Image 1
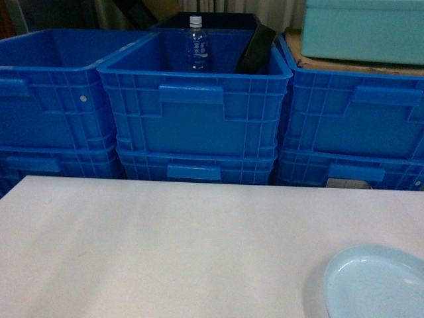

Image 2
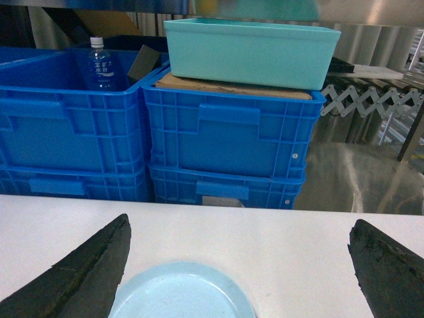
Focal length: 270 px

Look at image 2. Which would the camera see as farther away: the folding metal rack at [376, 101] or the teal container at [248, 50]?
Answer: folding metal rack
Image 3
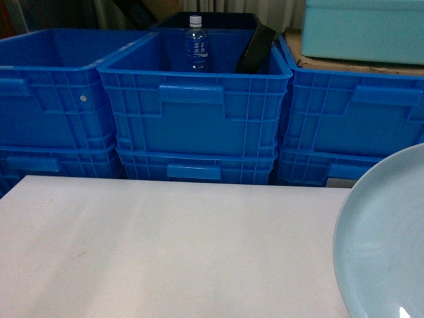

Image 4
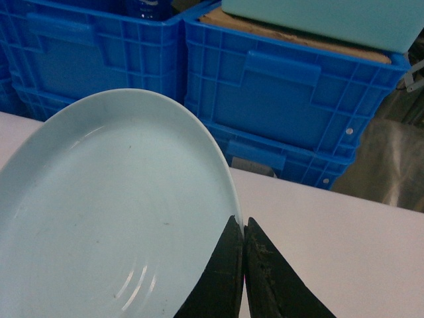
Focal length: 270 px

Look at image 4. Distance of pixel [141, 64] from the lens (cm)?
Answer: 39.2
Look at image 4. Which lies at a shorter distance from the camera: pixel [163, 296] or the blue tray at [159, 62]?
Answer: pixel [163, 296]
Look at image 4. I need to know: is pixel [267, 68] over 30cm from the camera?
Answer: yep
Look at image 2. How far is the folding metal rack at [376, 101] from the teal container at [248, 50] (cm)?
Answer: 118.9
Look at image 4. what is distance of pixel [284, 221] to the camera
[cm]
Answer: 39.2
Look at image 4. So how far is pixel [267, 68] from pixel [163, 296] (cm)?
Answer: 33.5
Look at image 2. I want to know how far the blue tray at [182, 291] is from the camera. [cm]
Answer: 35.2
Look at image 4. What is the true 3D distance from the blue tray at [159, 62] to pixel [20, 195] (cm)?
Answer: 28.4
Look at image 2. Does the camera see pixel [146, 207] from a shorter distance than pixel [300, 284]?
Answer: nope
